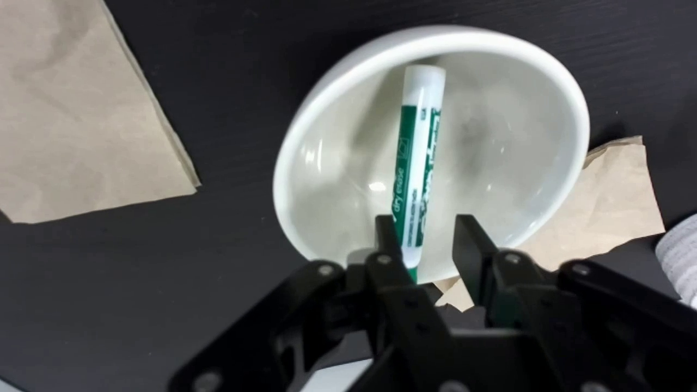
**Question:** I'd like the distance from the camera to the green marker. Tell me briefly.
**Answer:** Roughly 0.170 m from the viewpoint.

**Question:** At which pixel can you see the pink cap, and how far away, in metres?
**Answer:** No pink cap in view, so I can't say.

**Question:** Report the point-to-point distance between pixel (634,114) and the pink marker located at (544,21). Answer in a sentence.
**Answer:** I can't find the pink marker in this picture.

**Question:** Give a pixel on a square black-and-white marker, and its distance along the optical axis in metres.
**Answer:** I can't tell, because I don't see any square black-and-white marker.

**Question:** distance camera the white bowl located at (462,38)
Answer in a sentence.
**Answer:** The depth is 0.116 m.

